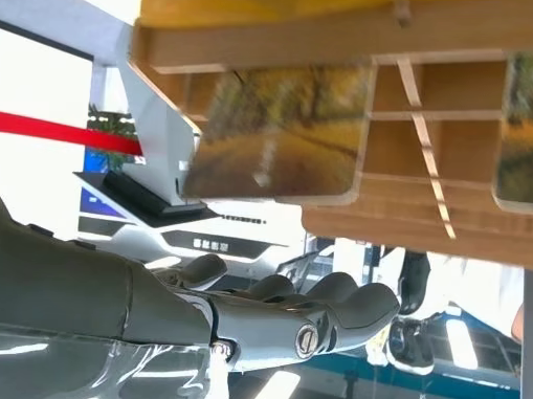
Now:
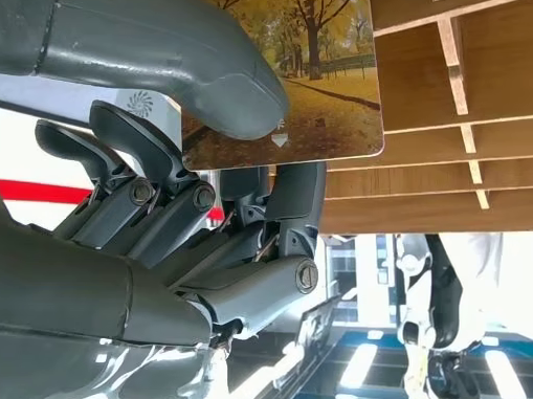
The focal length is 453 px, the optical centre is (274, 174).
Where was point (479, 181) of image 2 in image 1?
[447, 219]
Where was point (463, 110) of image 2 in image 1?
[434, 173]
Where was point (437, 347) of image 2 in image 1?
[401, 313]
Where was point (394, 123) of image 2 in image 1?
[374, 168]
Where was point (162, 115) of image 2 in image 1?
hidden
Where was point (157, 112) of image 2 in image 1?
hidden
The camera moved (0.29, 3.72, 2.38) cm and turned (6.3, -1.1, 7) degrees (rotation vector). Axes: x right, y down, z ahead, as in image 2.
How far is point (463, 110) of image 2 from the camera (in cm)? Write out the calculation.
In image 1: (434, 173)
Lens distortion: small
With the camera's turn undone = (434, 173) rotated by (-6.3, 1.1, -7) degrees = (446, 203)
Disparity in y = 203 − 110 = 93 px
Pixels from centre = 203 − 174 = 29 px
Depth = (focal length × move down − pixels from centre × move ahead) / disparity = (453 × 3.72 − 29 × 2.38) / 93 = (1685.16 − 69.02) / 93 = 1616.14 / 93 = 17.4 cm
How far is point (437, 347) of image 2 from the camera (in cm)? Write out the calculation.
In image 1: (401, 313)
Lens distortion: small
With the camera's turn undone = (401, 313) rotated by (-6.3, 1.1, -7) degrees = (436, 352)
Disparity in y = 352 − 347 = 5 px, too small to triangulate
Depth by eye ≈ 196.5 cm
